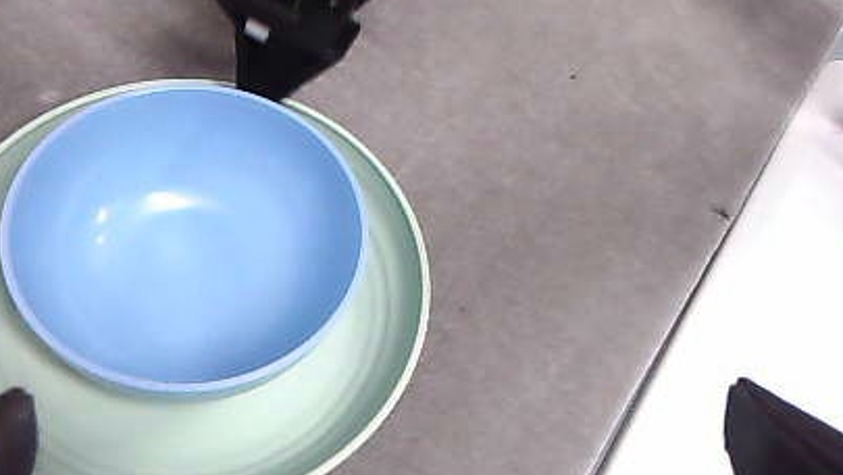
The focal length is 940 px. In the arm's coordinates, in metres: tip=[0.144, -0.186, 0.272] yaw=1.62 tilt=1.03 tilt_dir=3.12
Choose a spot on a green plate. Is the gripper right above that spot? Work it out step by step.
Green plate: at (125, 453)
Spot straight below the gripper: below the image
Error right in the image ≈ -0.073 m
Error up in the image ≈ 0.088 m
Image right, in the arm's axes = (cos(yaw), sin(yaw)) = (cos(1.62), sin(1.62)) = (-0.049, 0.999)
Image up, in the arm's axes = (-sin(yaw), cos(yaw)) = (-0.999, -0.049)
Move = error right * image right + error up * image up = -0.073 * (-0.049, 0.999) + 0.088 * (-0.999, -0.049) = (-0.084, -0.077) m
Goal = tip + move = (0.144, -0.186) + (-0.084, -0.077) = (0.060, -0.263) m
Length of the move = sqrt((-0.084)^2 + (-0.077)^2) = 0.114 m
Lined up (within 0.02 m)? 0.114 >= 0.02, so no
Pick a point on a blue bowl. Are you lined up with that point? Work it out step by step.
Blue bowl: at (182, 232)
Spot straight below the gripper: below the image
Error right in the image ≈ -0.065 m
Error up in the image ≈ 0.191 m
Image right, in the arm's axes = (cos(yaw), sin(yaw)) = (cos(1.62), sin(1.62)) = (-0.049, 0.999)
Image up, in the arm's axes = (-sin(yaw), cos(yaw)) = (-0.999, -0.049)
Move = error right * image right + error up * image up = -0.065 * (-0.049, 0.999) + 0.191 * (-0.999, -0.049) = (-0.188, -0.074) m
Goal = tip + move = (0.144, -0.186) + (-0.188, -0.074) = (-0.044, -0.260) m
Length of the move = sqrt((-0.188)^2 + (-0.074)^2) = 0.202 m
Lined up (within 0.02 m)? 0.202 >= 0.02, so no
